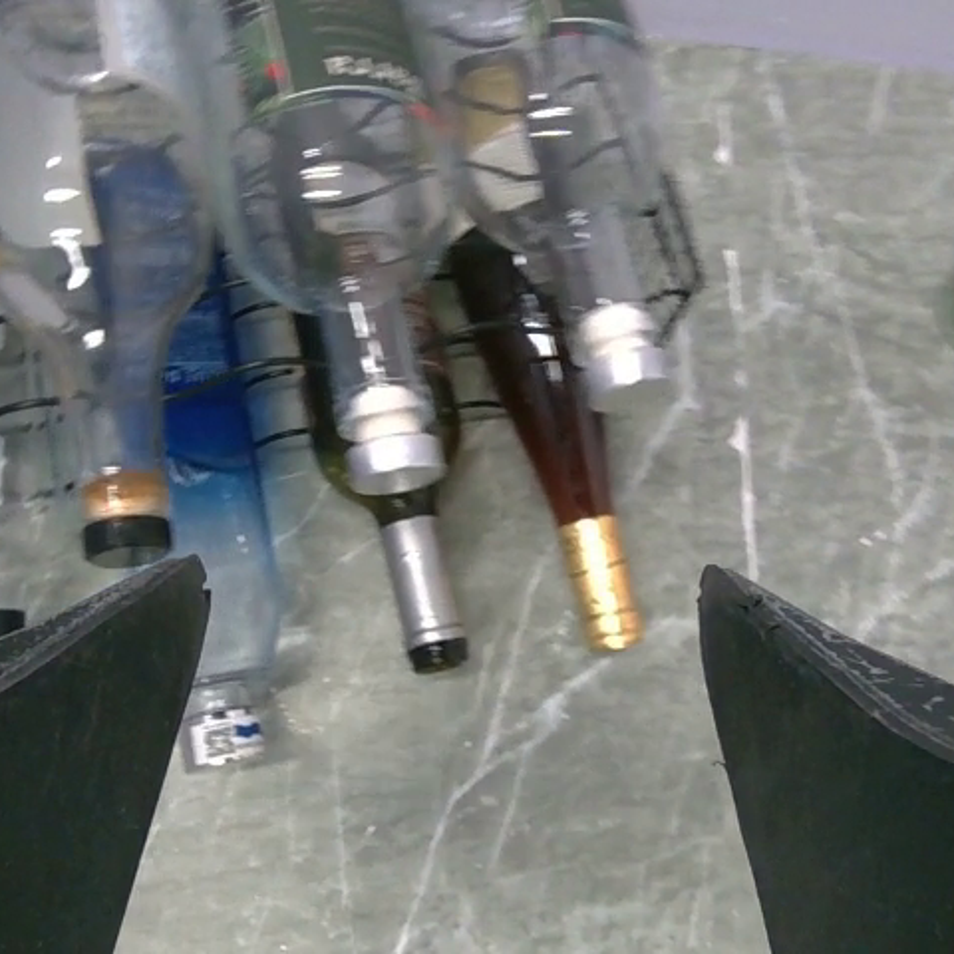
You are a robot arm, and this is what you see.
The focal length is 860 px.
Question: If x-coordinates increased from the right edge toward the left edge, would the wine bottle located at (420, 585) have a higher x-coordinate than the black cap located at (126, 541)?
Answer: no

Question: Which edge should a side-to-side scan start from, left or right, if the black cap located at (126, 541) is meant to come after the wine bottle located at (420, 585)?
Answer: right

